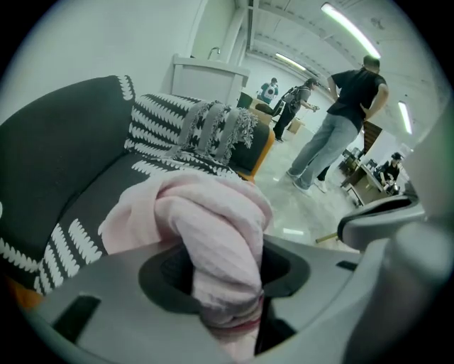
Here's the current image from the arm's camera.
Operator: distance camera the point at (197, 124)
No need to be exact.
Robot: approx. 0.32m
Operator: The point at (201, 161) — depth? No need to be exact.
Robot: approx. 0.34m
Operator: What's the distance to the point at (145, 117) from the camera position? No need to be exact.
Robot: approx. 0.30m
